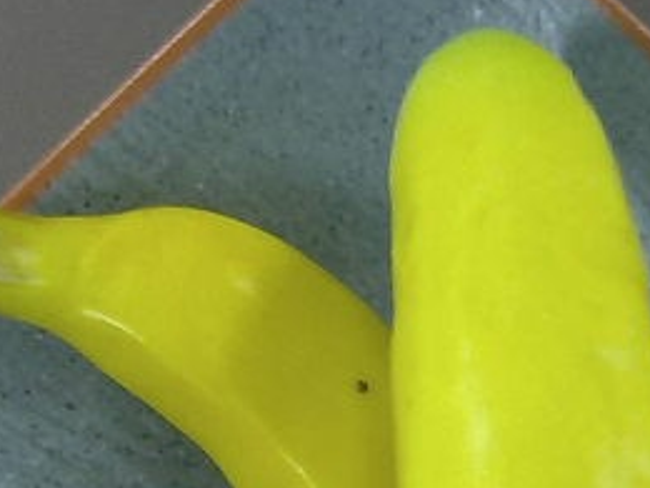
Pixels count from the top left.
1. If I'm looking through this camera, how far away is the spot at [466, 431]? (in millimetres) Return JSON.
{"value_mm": 136}
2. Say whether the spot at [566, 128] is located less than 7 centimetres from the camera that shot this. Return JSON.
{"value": false}
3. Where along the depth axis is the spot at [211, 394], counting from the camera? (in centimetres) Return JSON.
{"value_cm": 20.2}
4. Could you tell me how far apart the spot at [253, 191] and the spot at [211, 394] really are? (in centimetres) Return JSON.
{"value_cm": 4.7}
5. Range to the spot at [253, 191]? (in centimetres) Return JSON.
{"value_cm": 23.2}
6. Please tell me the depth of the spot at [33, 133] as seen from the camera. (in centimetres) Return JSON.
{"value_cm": 29.6}
